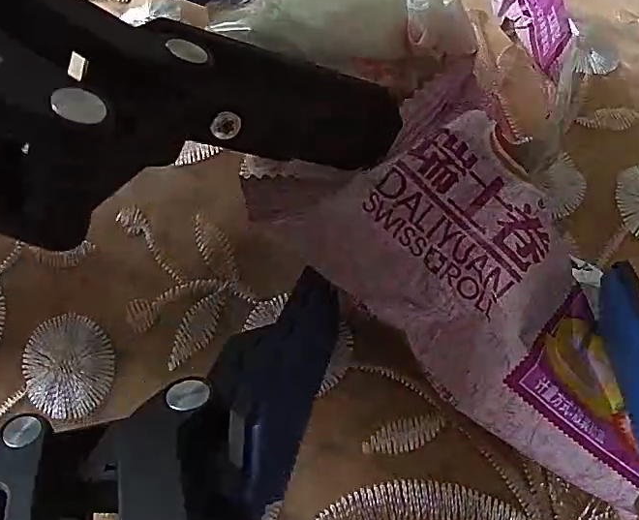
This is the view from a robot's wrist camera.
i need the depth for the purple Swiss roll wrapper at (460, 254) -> About 0.104 m.
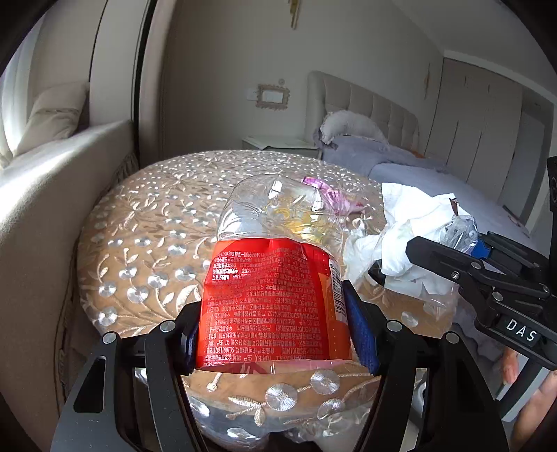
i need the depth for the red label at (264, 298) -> About 0.075 m.
